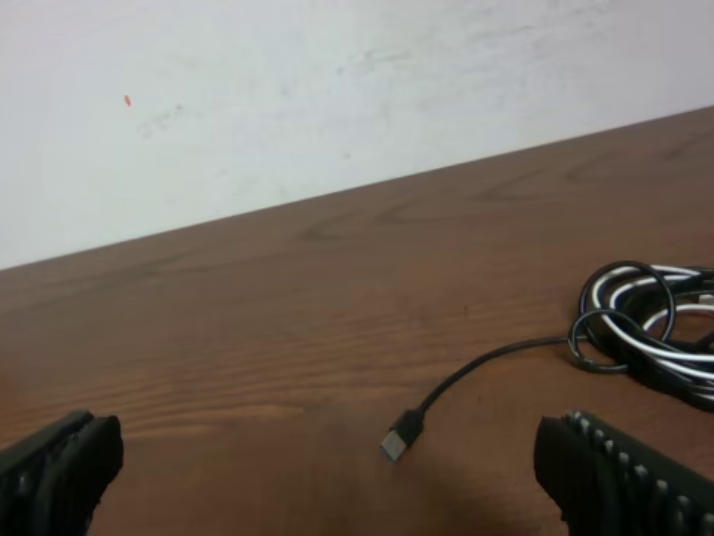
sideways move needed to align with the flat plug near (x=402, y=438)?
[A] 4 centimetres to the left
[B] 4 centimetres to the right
B
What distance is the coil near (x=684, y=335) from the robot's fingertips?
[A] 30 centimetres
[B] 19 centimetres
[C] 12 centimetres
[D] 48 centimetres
A
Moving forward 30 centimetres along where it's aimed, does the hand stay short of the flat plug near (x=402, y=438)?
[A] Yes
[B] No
B
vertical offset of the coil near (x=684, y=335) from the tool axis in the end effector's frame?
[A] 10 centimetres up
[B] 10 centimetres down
B
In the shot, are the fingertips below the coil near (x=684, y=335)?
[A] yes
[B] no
A
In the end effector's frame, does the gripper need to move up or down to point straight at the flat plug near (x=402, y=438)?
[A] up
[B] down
B
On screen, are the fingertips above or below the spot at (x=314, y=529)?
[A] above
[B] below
A
